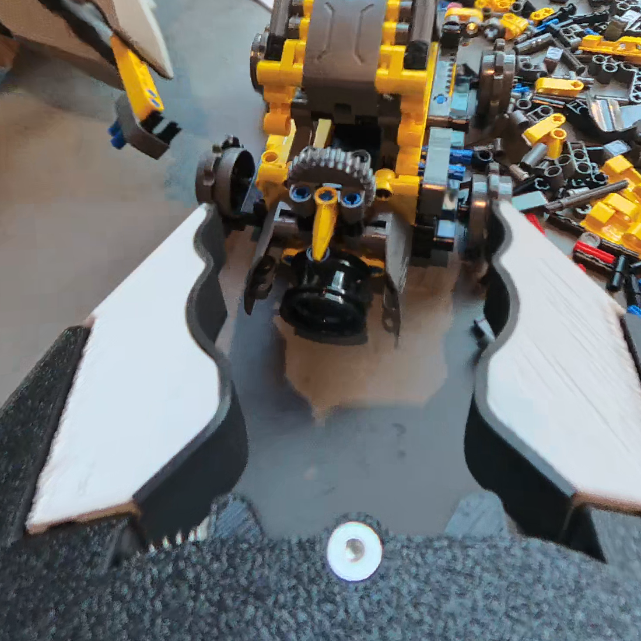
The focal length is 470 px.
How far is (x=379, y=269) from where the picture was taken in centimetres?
16.9

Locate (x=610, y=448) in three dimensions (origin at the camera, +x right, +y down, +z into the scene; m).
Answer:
(0.042, 0.017, 0.067)

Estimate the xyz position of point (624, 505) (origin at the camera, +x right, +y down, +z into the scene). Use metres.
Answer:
(0.039, 0.023, 0.062)

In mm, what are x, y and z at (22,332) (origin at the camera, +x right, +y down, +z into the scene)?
(-123, 1, 211)

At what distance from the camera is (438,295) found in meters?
0.194

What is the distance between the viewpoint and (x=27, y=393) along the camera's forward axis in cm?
8.1

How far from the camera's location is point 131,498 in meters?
0.067

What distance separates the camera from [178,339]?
8.8 cm

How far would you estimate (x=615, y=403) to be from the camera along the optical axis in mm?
73

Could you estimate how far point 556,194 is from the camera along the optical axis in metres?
0.203

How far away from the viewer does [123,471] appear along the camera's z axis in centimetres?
7.0

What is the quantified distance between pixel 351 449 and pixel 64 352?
11.2 cm

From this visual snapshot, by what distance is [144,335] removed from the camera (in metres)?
0.090

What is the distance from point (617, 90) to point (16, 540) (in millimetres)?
296
